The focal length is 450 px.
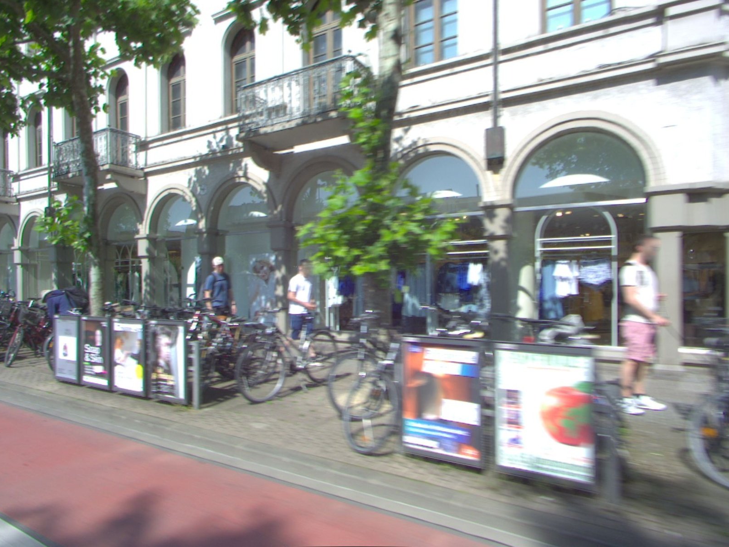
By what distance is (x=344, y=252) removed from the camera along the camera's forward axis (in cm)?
460

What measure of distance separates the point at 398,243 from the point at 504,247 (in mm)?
3550

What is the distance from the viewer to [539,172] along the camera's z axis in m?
8.23

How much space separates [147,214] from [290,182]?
520cm

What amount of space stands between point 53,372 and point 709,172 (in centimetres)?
1048

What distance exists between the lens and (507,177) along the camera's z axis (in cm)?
788

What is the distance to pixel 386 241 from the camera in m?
4.72

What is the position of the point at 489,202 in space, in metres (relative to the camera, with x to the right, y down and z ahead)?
(2.20, -1.20, 7.95)

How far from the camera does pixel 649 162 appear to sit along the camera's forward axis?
690cm

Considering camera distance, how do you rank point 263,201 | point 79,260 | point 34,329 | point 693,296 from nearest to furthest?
1. point 34,329
2. point 693,296
3. point 263,201
4. point 79,260

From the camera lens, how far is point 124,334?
224 inches

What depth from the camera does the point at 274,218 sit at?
10.4 metres

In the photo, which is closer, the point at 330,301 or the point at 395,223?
the point at 395,223

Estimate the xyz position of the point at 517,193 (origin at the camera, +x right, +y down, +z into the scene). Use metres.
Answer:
(2.77, -1.38, 8.22)

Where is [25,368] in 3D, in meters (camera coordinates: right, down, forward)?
(-5.87, 1.57, 7.57)

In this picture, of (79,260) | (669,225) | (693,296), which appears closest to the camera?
(669,225)

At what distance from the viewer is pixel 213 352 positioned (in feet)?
17.8

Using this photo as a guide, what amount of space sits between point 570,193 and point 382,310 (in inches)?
206

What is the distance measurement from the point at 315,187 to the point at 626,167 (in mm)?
6299

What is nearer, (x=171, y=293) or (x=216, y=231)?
(x=216, y=231)

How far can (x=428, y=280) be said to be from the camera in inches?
379

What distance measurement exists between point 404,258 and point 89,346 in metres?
4.53
